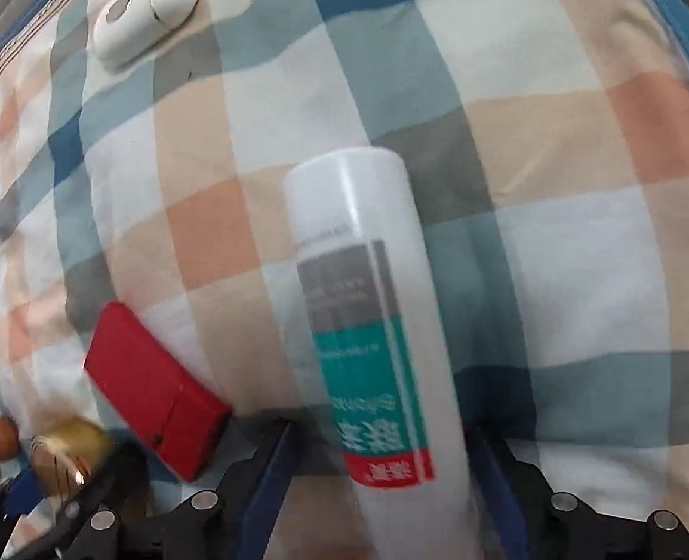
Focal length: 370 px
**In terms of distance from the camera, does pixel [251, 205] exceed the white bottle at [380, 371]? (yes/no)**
yes

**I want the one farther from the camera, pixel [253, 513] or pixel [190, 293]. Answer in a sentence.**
Of pixel [253, 513] and pixel [190, 293], the one sitting further away is pixel [190, 293].

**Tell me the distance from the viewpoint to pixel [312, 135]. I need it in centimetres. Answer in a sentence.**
The image puts pixel [312, 135] at a depth of 10.1 centimeters.

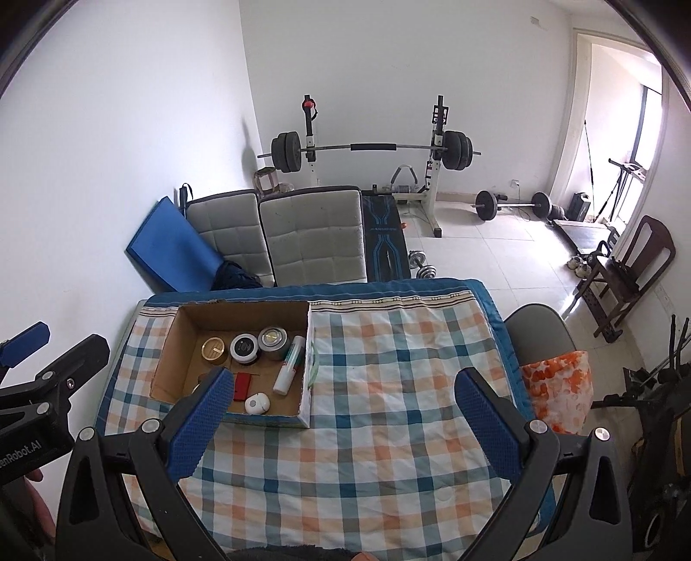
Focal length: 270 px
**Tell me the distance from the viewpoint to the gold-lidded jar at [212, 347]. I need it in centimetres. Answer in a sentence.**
The image puts the gold-lidded jar at [212, 347] at a depth of 57.0 centimeters.

